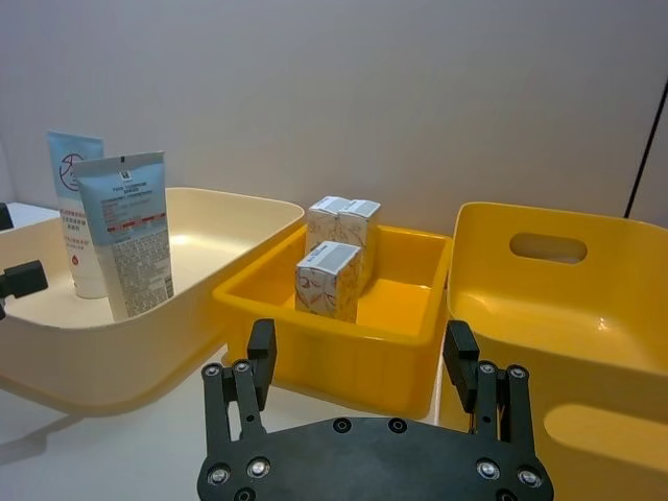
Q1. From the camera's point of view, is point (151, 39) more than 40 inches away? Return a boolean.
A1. false

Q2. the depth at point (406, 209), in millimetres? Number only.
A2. 514

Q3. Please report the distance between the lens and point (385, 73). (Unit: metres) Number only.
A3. 0.469

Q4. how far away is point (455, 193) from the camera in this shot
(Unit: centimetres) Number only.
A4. 48.6

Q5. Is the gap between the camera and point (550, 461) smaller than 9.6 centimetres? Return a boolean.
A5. false

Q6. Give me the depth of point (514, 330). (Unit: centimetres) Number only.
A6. 44.6

